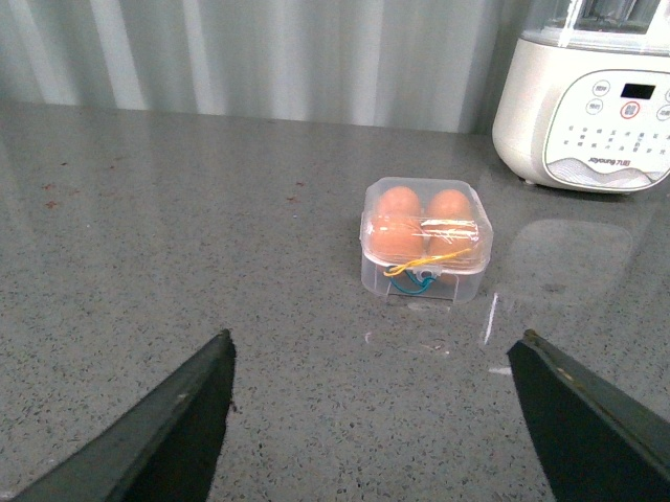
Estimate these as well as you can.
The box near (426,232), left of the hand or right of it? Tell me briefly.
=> Right!
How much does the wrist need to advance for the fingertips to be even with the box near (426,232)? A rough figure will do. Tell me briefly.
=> Roughly 21 centimetres.
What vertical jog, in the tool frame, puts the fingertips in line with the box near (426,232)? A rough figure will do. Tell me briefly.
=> It's 7 centimetres down in the gripper's frame.
